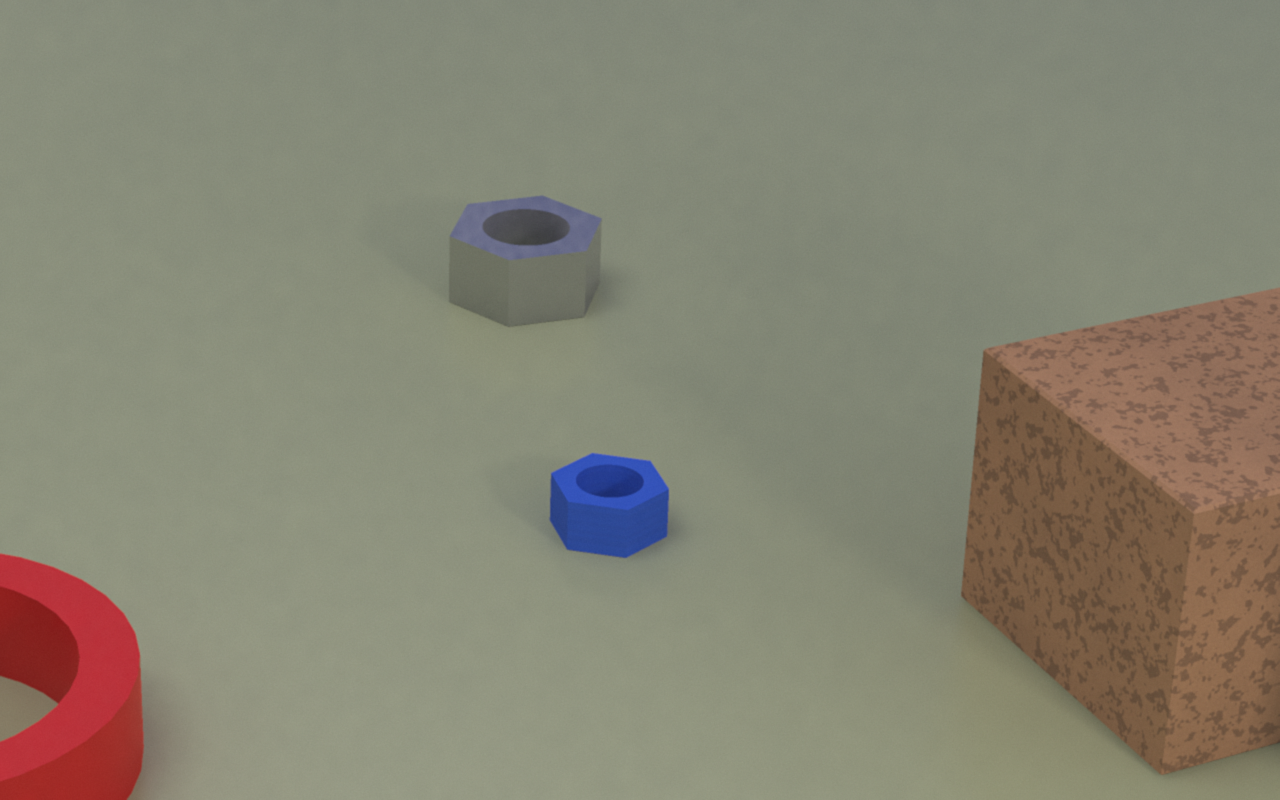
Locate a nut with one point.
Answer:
(609, 505)

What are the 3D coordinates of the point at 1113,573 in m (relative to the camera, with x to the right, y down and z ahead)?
(0.104, 0.038, 0.743)

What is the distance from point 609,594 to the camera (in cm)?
80.3

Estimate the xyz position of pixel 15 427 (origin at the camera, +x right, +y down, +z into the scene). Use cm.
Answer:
(-16.0, 0.7, 86.6)

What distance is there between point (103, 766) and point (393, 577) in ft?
0.390

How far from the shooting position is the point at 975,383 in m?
0.907

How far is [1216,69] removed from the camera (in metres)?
1.115

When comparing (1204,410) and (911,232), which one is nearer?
(1204,410)

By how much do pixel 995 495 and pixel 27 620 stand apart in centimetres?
22.2

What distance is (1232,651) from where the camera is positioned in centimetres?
73.4

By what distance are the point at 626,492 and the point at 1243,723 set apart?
0.169 metres

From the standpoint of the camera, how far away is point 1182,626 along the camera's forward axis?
72.4 centimetres

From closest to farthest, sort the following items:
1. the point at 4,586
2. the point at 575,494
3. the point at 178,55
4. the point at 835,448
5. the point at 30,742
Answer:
the point at 30,742
the point at 4,586
the point at 575,494
the point at 835,448
the point at 178,55

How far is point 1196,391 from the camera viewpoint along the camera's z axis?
759 mm

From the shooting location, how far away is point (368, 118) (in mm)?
1054

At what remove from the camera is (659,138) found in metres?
1.048

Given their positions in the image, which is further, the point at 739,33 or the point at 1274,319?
the point at 739,33

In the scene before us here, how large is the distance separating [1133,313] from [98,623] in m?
0.341
